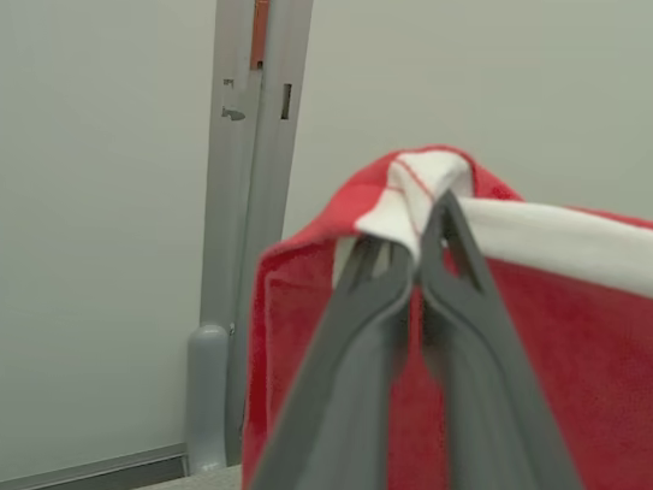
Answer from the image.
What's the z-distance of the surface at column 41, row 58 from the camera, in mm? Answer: 457 mm.
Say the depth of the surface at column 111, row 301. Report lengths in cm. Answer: 58.5 cm.
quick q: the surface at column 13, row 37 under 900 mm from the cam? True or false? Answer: True.
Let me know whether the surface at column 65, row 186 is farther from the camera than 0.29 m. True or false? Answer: True.
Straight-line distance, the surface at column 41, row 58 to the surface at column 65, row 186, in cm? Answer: 10.9 cm.
